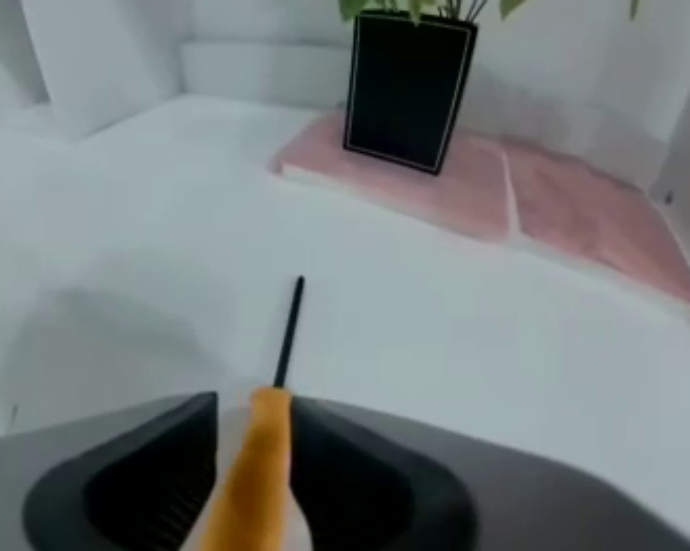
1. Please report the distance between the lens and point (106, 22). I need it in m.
0.252
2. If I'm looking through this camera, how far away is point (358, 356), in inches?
6.3
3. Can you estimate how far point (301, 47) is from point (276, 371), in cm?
39.6
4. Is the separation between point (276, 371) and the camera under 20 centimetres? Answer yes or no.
Yes
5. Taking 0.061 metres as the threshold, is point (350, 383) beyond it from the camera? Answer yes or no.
Yes
